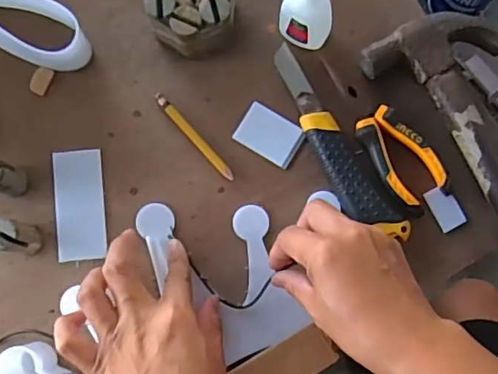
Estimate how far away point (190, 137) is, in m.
0.477
